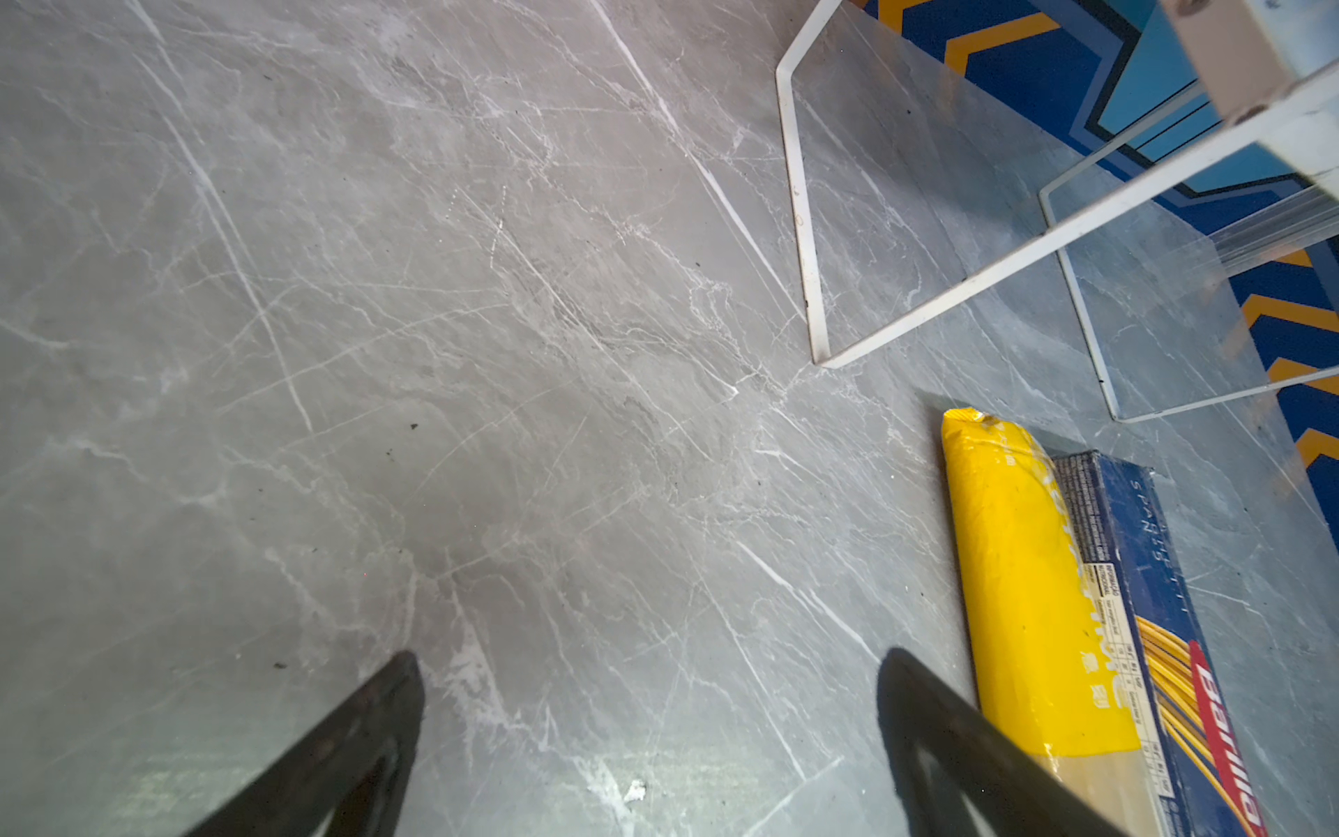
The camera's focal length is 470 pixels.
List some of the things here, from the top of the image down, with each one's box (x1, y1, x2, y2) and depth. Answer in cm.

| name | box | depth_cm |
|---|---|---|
| yellow bag | [942, 409, 1163, 836] | 21.1 |
| blue spaghetti box | [1054, 451, 1267, 837] | 21.5 |

